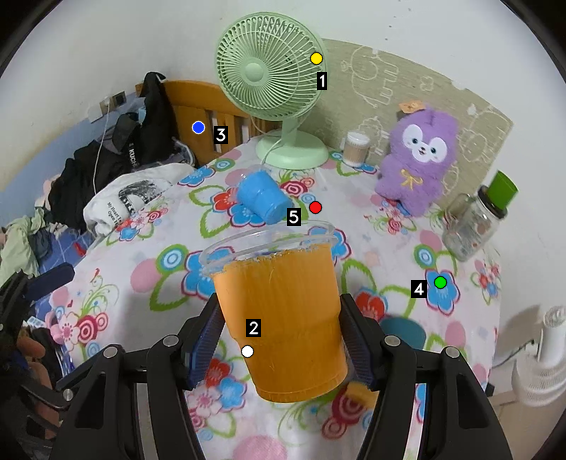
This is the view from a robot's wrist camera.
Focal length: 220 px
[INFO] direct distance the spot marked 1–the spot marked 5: 259 mm
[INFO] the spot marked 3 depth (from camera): 762 mm
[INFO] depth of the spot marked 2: 92 mm
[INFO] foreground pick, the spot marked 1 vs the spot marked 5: the spot marked 1
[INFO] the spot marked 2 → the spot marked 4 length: 356 mm
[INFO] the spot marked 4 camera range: 297 mm
